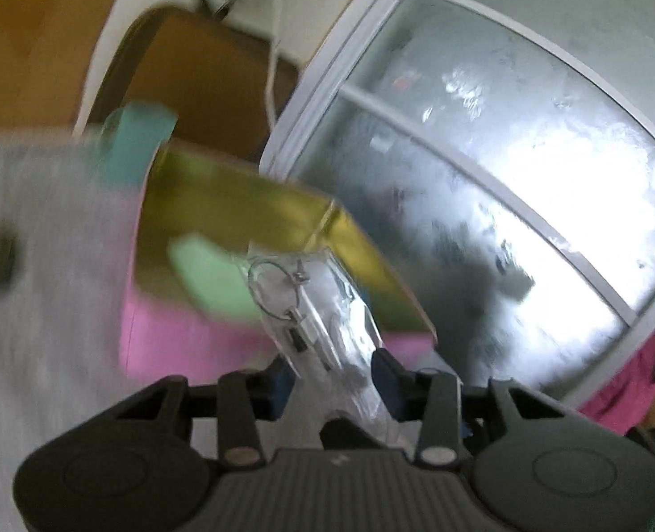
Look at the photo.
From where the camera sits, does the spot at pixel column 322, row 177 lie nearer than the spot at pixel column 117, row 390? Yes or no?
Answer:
no
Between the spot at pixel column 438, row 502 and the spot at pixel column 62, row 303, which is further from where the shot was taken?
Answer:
the spot at pixel column 62, row 303
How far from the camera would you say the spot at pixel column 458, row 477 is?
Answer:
0.050 m
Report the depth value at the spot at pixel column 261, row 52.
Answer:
0.452 m
